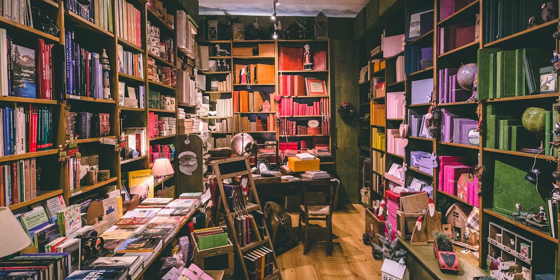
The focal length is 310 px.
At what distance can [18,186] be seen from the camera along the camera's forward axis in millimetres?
1642

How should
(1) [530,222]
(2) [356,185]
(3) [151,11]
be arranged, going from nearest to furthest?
(1) [530,222]
(3) [151,11]
(2) [356,185]

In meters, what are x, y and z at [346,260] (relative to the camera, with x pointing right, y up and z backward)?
(0.74, -1.34, -3.43)

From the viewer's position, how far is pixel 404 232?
2.96 m

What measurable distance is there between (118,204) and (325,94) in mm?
4006

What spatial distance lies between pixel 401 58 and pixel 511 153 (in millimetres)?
2185

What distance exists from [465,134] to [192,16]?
395 centimetres

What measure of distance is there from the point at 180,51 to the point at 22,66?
2.86 meters

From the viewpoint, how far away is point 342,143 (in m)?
5.68

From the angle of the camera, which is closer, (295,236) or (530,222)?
(530,222)

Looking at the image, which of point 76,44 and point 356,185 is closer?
point 76,44

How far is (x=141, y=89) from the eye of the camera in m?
3.13

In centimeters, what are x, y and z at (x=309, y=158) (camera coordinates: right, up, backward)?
(37, -24, -388)

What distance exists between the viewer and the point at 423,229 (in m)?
2.88

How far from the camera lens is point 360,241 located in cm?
396

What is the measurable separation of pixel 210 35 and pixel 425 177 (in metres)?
4.06

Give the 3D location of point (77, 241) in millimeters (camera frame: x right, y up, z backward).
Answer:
(-1099, -551, -1678)

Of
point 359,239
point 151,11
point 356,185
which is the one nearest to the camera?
point 151,11

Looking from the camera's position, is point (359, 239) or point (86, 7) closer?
point (86, 7)

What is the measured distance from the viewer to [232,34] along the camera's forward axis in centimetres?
544

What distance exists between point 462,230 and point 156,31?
3.70 m

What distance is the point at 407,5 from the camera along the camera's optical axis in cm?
364

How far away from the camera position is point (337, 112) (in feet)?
18.5
